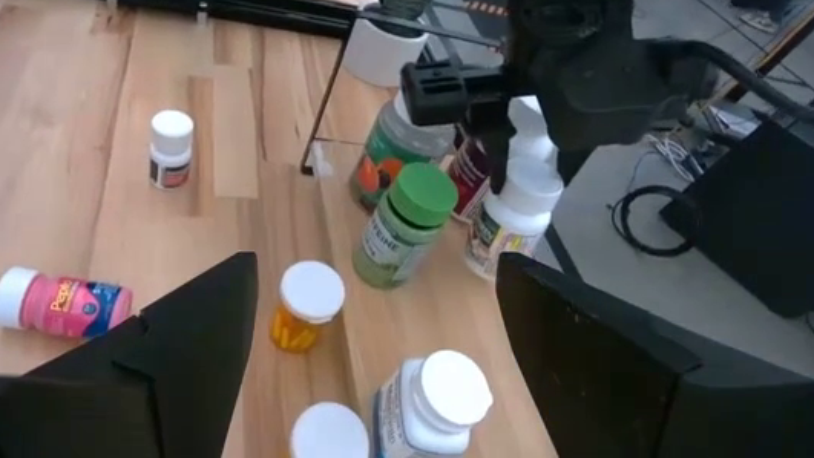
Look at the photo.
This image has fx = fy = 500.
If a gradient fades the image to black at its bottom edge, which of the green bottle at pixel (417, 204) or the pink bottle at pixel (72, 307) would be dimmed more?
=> the pink bottle
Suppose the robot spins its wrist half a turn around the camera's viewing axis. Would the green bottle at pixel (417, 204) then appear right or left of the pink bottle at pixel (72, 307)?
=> left
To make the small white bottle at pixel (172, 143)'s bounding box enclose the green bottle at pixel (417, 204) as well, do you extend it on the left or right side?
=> right
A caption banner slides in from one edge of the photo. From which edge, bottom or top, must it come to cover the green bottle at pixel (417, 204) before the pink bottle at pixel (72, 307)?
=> top
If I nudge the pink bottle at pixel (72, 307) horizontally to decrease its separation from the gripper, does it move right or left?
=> right
